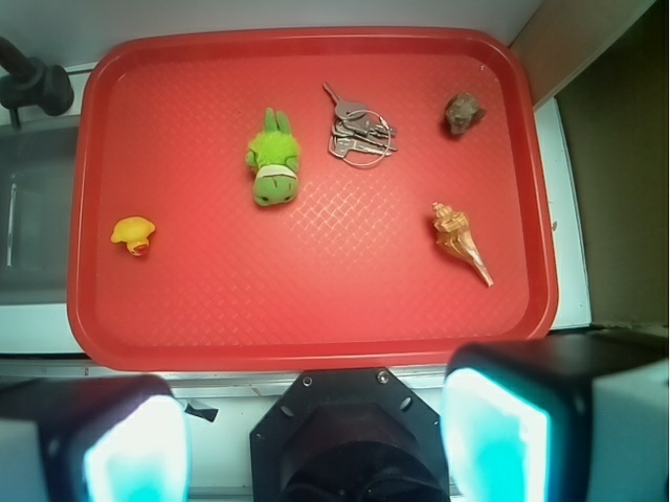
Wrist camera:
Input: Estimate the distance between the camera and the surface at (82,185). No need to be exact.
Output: Approximately 29 cm
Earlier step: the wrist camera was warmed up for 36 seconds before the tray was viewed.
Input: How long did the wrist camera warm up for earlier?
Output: 36 seconds
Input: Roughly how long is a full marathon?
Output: About 42 kilometres
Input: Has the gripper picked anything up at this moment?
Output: No, the gripper isn't holding anything.
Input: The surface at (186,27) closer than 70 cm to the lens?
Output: Yes
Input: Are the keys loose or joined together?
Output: Joined on a ring
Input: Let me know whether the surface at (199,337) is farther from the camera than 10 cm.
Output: Yes
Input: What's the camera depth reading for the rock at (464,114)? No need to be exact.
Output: Approximately 30 cm
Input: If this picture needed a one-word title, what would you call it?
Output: Trinkets
